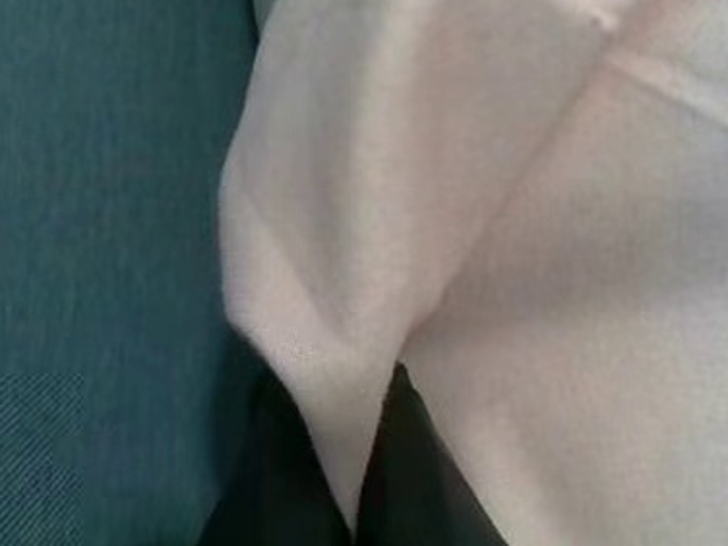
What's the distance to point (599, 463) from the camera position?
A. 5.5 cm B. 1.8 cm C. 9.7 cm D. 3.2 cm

C

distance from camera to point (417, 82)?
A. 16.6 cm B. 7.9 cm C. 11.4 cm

B

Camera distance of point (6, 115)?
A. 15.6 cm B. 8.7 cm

A

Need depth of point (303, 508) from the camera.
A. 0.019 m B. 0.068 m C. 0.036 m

B

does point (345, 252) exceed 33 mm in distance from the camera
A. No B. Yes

B

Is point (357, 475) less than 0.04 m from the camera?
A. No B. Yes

A

